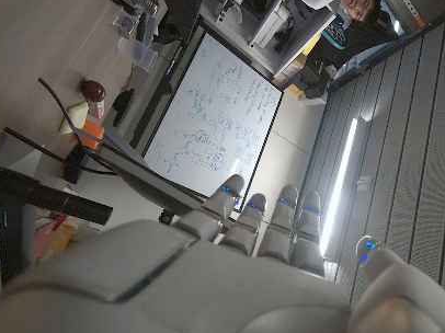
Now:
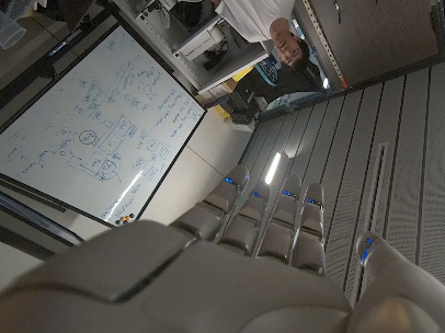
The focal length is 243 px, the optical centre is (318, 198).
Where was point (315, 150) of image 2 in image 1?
[393, 107]
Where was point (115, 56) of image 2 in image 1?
[207, 62]
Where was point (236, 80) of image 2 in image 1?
[305, 54]
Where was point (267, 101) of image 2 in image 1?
[337, 67]
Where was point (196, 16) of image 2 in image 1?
[263, 0]
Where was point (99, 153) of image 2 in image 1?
[210, 148]
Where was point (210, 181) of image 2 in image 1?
[295, 159]
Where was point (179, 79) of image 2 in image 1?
[257, 68]
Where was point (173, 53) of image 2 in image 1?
[249, 44]
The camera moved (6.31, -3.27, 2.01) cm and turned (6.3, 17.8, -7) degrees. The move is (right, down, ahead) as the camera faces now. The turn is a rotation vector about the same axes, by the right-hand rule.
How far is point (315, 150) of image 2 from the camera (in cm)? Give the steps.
Match in image 1: (393, 107)
Lens distortion: small, but non-square pixels can throw off triangulation
Estimated depth ~ 207.2 cm
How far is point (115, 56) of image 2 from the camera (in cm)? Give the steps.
Match in image 1: (207, 62)
Lens distortion: small, but non-square pixels can throw off triangulation
Estimated depth ~ 156.0 cm
